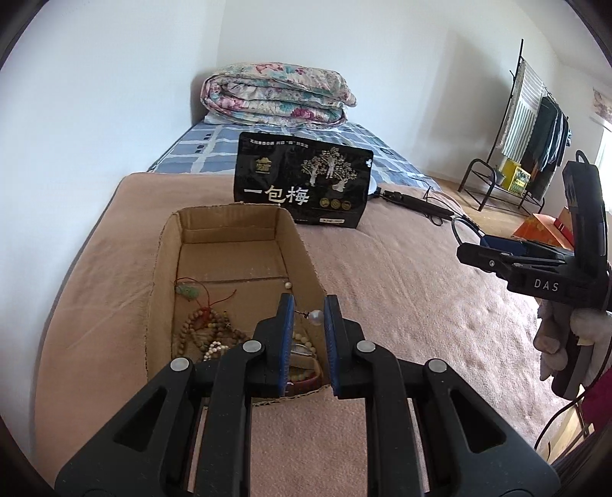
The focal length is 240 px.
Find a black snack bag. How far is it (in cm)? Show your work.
Position in the image: (304, 182)
Opposite edges: (234, 169), (368, 190)
Size in the image = √((368 - 234)² + (190 - 169)²) = 136 px
Actual size ≈ 23.3 cm
Depth = focal length · actual size / size in the image = 240 · 23.3 / 136 = 41.1 cm
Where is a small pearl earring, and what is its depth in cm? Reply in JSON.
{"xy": [316, 316], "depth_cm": 11.9}
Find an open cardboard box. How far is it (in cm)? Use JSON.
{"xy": [230, 218], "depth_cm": 33.3}
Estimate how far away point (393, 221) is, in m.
0.497
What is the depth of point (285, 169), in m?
0.380
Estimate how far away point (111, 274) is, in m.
0.253
